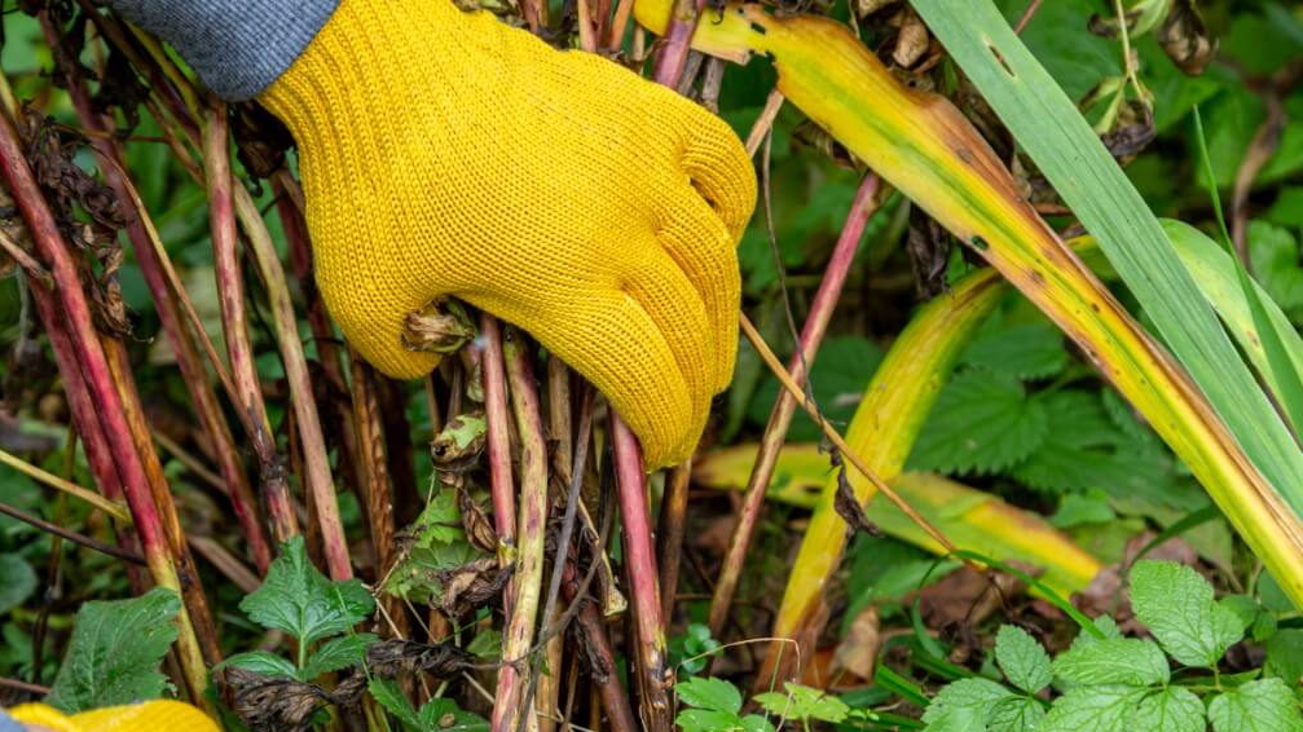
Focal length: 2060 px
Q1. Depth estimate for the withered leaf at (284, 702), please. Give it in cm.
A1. 63.6 cm

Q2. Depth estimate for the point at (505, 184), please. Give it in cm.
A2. 63.4 cm

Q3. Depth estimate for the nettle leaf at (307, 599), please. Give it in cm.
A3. 65.0 cm

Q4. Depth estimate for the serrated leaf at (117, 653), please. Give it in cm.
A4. 63.8 cm

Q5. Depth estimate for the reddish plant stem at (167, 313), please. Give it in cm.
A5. 72.5 cm

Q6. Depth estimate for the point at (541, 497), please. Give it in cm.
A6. 65.8 cm

